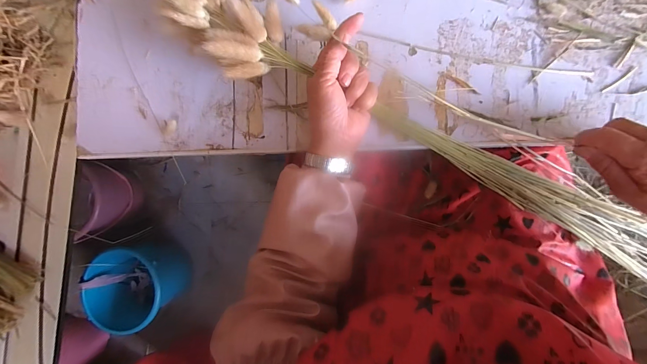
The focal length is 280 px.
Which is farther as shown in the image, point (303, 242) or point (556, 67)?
point (556, 67)

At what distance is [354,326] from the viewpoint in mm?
214

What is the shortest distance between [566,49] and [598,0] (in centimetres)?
6.4

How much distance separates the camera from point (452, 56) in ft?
1.124

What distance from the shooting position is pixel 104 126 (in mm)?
398

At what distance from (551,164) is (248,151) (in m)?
0.381

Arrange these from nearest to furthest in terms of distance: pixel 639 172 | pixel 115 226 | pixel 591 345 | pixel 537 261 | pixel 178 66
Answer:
pixel 591 345, pixel 639 172, pixel 537 261, pixel 178 66, pixel 115 226

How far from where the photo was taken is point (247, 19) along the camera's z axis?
28.4 centimetres

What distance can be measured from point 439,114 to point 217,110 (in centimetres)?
28.5

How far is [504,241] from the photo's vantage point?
330mm

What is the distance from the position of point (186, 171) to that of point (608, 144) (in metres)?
0.943

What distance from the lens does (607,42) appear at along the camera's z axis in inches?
12.56

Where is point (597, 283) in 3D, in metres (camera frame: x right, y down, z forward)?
(0.337, 0.125, 0.346)

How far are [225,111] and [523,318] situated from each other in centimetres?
37.4

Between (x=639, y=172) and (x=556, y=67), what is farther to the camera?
(x=556, y=67)

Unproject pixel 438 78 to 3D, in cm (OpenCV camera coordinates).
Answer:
(14.0, -12.6, 34.2)

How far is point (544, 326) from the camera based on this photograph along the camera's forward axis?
0.612 ft

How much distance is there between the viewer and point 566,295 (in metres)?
0.297

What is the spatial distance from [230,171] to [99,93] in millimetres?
506

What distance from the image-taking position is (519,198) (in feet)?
1.110

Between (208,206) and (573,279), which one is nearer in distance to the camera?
(573,279)

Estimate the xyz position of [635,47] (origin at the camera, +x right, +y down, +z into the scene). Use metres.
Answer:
(0.350, -0.151, 0.315)

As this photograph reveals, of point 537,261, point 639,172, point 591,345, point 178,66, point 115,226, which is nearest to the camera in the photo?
point 591,345
